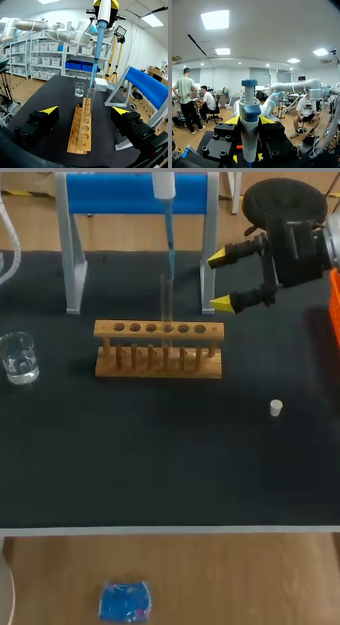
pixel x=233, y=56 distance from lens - 3.43 metres.
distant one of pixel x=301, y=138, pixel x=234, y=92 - Pixel x=234, y=92.
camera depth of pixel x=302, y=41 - 1.87 metres.
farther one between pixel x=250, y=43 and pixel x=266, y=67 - Pixel x=266, y=67.
